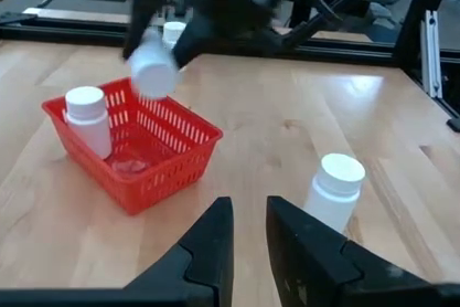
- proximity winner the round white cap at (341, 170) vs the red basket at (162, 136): The round white cap.
